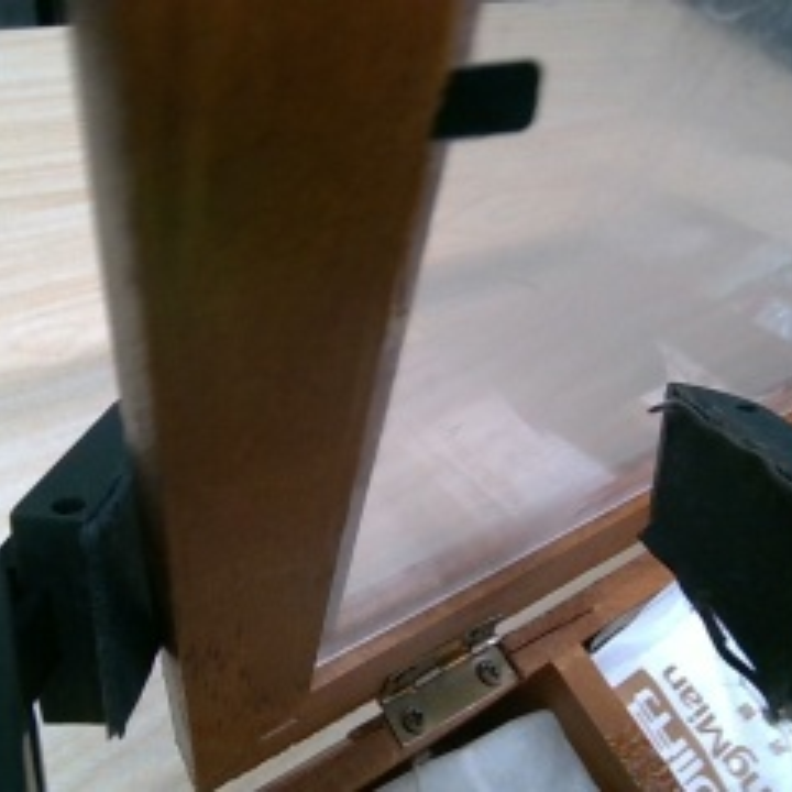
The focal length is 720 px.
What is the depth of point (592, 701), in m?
0.122
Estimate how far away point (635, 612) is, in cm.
13.8
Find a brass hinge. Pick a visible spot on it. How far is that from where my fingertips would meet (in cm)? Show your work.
Where the fingertips would meet: pixel (438, 437), depth ~ 11.2 cm
Brass hinge: pixel (463, 674), depth ~ 12.1 cm
Forward = object depth - fingertip depth = 12.1 - 11.2 = 0.9 cm
Right of the fingertips ~ 0.5 cm
Down from the fingertips ~ 4.1 cm
Total distance = sqrt(forward**2 + right**2 + down**2) = sqrt(0.9**2 + 0.5**2 + 4.1**2) = 4.2 cm
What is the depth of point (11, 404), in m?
0.193
